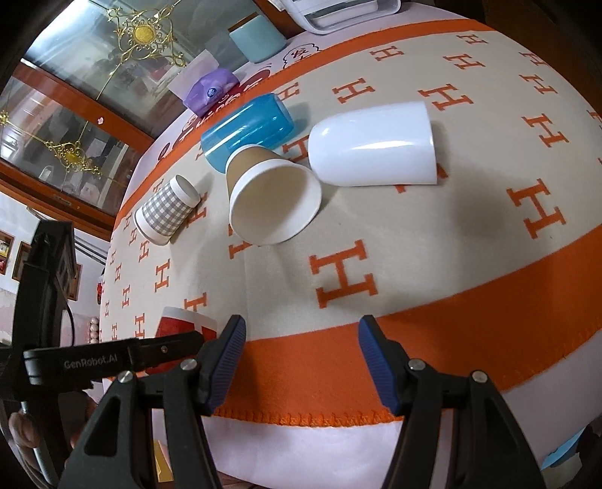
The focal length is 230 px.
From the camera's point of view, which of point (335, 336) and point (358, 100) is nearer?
point (335, 336)

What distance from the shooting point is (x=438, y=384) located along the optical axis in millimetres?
62

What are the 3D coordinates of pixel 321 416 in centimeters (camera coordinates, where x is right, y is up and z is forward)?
(1.5, -11.6, 14.1)

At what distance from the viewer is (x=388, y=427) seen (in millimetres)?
116

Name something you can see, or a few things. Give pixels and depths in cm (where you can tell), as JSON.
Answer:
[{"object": "purple tissue pack", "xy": [211, 92], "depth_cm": 40.2}, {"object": "teal container", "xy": [258, 40]}, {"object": "white plastic cup", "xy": [376, 147], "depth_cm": 13.3}, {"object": "brown-sleeved paper cup", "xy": [271, 199], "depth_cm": 18.0}, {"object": "blue plastic tumbler", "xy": [247, 132], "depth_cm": 22.1}, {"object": "grey gingham paper cup", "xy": [167, 211], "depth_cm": 26.1}]

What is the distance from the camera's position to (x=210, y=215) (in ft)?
0.898

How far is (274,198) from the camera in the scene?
0.180 m

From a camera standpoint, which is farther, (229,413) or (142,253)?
(142,253)

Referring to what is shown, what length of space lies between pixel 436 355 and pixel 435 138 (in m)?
0.175

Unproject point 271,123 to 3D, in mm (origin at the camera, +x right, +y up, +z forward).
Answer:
(-33, 146, 216)

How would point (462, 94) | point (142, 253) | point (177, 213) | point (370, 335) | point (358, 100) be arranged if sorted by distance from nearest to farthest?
point (370, 335), point (462, 94), point (358, 100), point (177, 213), point (142, 253)

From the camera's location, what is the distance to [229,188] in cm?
18.0

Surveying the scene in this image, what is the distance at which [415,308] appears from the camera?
136mm

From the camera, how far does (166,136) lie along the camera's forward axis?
1.849ft

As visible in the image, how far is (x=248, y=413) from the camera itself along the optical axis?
16.9 centimetres

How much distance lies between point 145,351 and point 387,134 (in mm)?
202

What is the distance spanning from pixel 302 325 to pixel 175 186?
234mm

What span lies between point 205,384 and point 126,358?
0.064 meters
